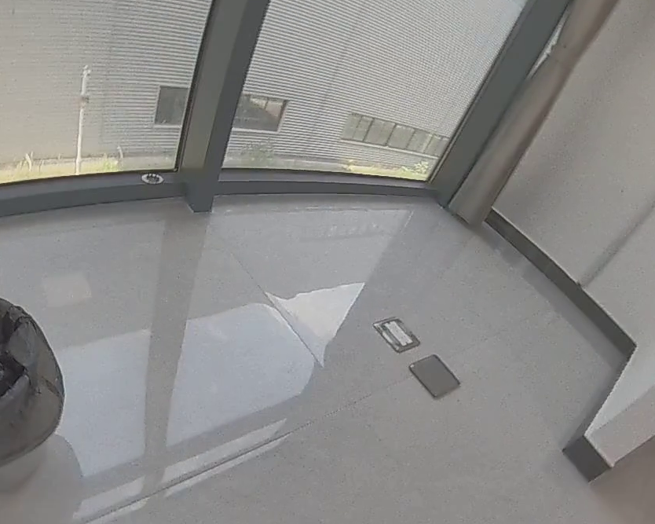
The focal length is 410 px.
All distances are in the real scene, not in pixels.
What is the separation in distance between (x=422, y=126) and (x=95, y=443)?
6.507ft

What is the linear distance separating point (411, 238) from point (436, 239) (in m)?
0.18

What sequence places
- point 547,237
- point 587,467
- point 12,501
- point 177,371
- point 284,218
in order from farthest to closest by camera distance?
point 547,237 → point 284,218 → point 587,467 → point 177,371 → point 12,501

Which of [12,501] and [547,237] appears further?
[547,237]

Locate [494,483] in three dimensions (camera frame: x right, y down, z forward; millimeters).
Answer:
(435, 531, 882)

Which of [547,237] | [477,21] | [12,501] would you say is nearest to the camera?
[12,501]

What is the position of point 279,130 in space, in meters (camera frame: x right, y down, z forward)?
(-0.174, -0.503, 1.569)

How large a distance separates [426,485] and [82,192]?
1.21 metres

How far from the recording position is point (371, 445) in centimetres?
83.8

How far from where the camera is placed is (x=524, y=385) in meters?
1.28

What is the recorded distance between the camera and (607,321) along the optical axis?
6.603ft

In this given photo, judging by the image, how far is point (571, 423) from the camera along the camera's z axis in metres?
1.23

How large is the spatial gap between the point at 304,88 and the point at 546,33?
1275mm

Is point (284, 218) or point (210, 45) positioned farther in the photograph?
point (284, 218)

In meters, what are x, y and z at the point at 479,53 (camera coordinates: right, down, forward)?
(0.736, -1.049, 1.930)

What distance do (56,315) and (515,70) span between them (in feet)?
7.31

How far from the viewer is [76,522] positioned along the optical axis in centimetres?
48.1

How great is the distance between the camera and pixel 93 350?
74.6 centimetres

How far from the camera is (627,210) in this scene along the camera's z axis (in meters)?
1.92

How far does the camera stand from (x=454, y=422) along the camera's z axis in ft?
3.28

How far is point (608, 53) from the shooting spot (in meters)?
1.85

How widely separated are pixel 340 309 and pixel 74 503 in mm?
851
